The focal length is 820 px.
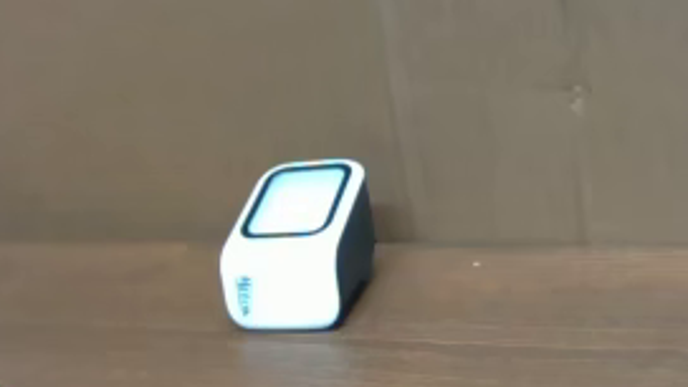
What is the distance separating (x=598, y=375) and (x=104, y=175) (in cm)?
58.5

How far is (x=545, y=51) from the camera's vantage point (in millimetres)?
594

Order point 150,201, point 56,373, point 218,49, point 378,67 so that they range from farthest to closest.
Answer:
point 150,201 → point 218,49 → point 378,67 → point 56,373

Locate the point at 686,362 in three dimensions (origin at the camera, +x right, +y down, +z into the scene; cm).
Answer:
(19.6, 9.6, 44.6)

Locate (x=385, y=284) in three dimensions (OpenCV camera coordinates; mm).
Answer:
(33, 71, 634)

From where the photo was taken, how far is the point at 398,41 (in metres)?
0.650

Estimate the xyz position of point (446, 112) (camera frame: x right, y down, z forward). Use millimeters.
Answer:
(82, -63, 652)

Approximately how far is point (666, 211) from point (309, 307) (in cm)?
27.1

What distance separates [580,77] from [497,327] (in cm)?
19.4

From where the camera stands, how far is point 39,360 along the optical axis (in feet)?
2.056

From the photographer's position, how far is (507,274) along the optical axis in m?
0.607

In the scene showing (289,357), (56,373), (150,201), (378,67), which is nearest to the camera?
(289,357)

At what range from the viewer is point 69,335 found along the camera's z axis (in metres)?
0.657

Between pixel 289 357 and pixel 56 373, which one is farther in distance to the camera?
pixel 56 373

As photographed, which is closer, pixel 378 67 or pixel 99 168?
pixel 378 67

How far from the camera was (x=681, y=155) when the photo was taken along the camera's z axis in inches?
22.47

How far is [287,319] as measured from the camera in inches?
22.89

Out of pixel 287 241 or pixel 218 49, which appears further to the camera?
pixel 218 49

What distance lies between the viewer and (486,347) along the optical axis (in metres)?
0.509

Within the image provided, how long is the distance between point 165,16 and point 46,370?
32.5 cm

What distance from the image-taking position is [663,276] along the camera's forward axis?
21.69 inches

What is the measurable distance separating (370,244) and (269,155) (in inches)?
6.12

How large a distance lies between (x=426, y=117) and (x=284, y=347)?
220 millimetres
